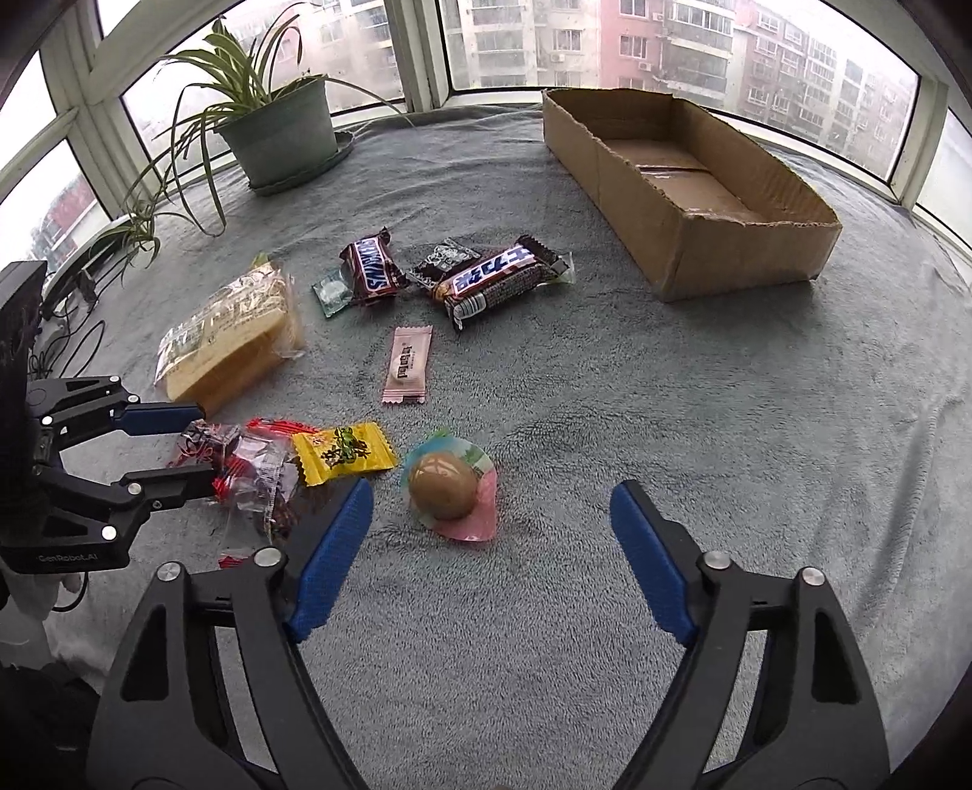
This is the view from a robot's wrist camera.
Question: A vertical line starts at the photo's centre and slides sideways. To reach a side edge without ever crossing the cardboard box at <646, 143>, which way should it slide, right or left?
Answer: left

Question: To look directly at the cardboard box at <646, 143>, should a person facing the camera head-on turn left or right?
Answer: left

